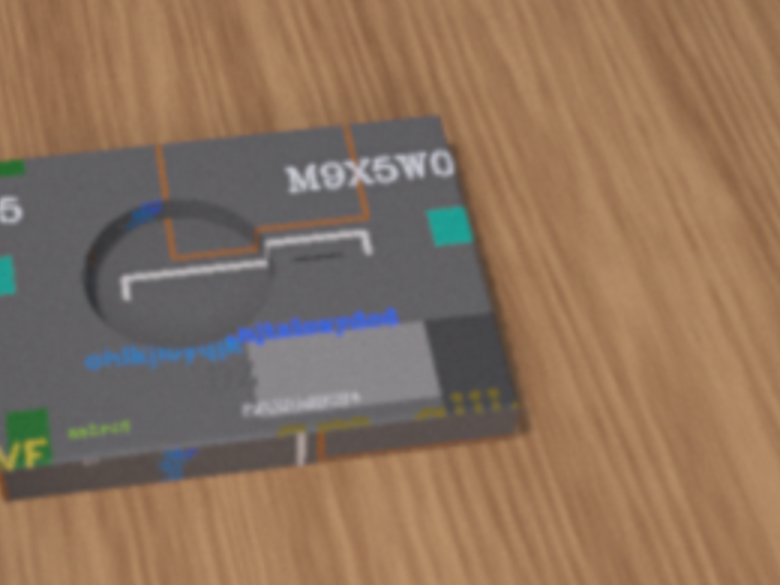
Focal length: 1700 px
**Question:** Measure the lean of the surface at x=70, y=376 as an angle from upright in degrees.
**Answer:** roughly 90°

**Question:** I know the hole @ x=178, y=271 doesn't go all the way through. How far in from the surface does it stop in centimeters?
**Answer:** roughly 0.5 centimeters

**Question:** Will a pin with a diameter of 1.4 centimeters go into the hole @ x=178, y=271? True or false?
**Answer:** true

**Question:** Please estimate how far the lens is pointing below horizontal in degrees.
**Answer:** roughly 52°

